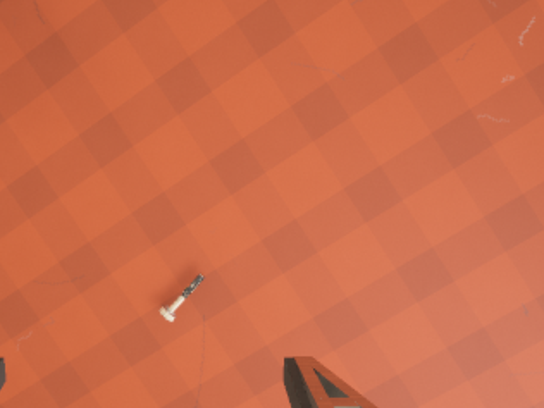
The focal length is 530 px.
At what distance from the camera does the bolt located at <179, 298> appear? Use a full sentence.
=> The bolt located at <179, 298> sits 20.8 cm from the camera.
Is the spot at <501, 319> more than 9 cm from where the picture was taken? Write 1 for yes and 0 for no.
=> 1
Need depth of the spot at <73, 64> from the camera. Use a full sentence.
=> The depth of the spot at <73, 64> is 20.1 cm.
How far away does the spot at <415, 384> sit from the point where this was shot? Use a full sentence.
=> Along the camera's viewing axis, the spot at <415, 384> is 22.2 cm out.
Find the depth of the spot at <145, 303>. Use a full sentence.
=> The estimated depth of the spot at <145, 303> from the camera is 21.3 cm.
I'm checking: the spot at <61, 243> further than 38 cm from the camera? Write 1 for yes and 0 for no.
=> 0
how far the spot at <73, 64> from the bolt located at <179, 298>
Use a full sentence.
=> The 3D distance between the spot at <73, 64> and the bolt located at <179, 298> comes to 10.1 cm.
